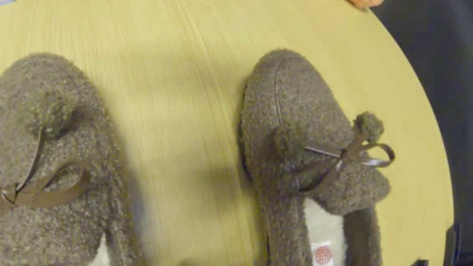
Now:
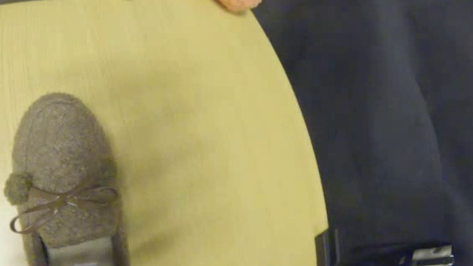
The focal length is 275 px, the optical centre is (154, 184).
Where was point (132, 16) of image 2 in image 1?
[285, 0]
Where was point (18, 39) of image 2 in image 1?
[197, 3]
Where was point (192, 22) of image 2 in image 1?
[335, 13]
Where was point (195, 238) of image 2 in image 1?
[383, 224]
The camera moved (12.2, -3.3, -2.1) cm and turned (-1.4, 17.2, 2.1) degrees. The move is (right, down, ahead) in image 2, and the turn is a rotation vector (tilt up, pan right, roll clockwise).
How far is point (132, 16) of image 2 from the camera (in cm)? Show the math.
Match in image 1: (285, 0)
Lens distortion: too large to triangulate
Estimated depth ~ 31.2 cm
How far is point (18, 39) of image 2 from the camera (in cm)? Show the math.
Match in image 1: (197, 3)
Lens distortion: too large to triangulate
Estimated depth ~ 24.0 cm
